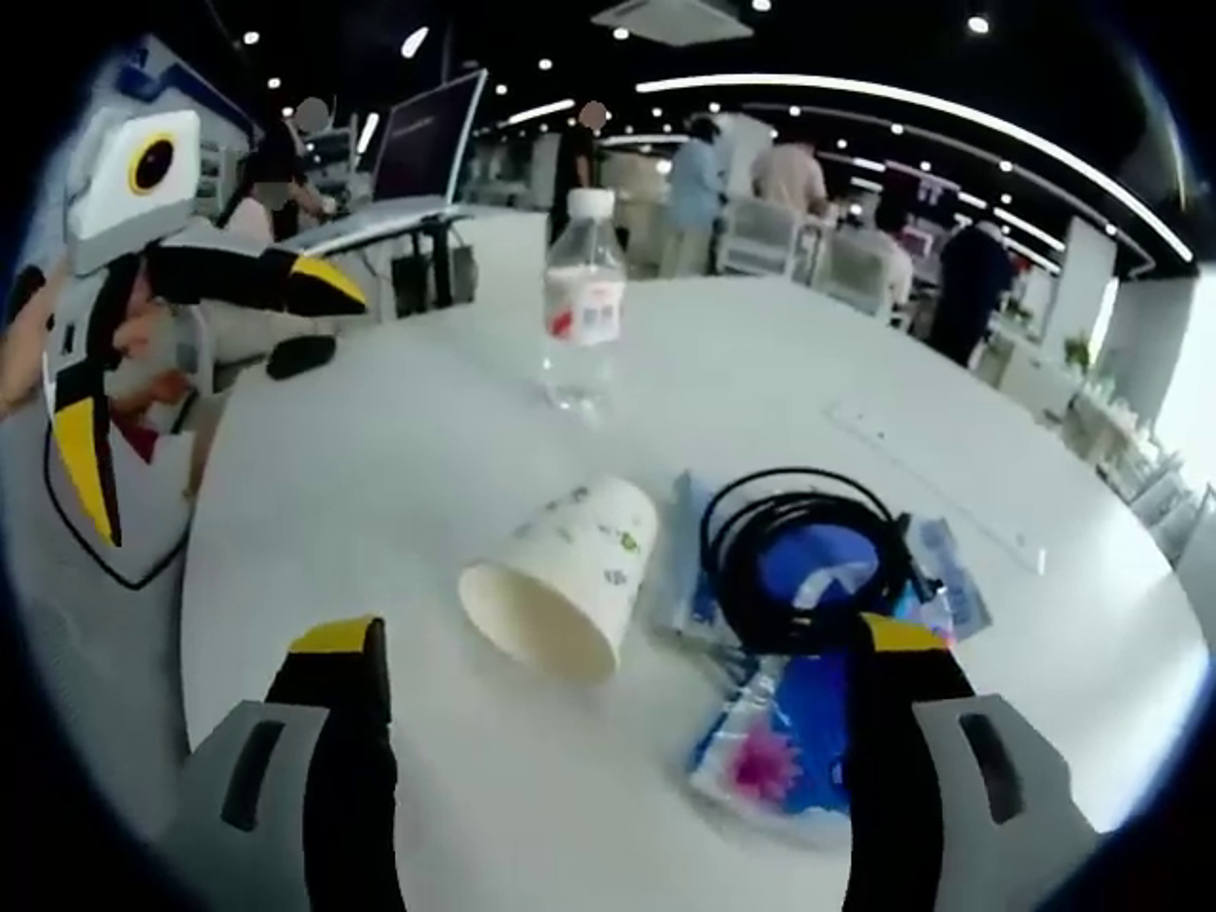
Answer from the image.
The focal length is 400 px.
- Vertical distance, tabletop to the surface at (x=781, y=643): 23mm
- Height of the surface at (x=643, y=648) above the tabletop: 0mm
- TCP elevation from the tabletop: 58mm
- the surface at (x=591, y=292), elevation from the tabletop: 101mm
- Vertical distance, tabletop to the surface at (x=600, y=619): 55mm
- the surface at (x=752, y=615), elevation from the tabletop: 22mm
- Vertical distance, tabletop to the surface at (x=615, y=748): 0mm
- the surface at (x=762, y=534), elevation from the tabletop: 20mm
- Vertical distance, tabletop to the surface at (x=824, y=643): 33mm
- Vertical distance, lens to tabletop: 179mm
